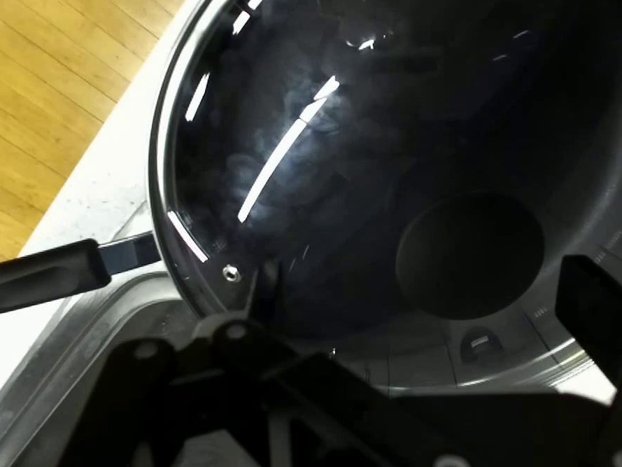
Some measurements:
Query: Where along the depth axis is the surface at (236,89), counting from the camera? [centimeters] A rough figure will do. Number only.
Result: 24
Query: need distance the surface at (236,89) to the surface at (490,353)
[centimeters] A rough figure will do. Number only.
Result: 21
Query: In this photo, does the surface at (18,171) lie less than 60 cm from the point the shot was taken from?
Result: no
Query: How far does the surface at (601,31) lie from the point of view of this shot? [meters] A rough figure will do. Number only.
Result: 0.24
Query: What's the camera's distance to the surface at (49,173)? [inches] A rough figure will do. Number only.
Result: 51
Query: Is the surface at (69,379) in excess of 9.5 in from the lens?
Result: yes
